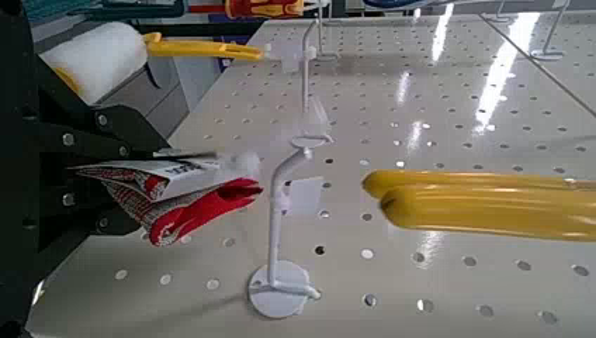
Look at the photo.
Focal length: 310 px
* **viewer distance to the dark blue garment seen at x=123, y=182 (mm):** Not in this picture.
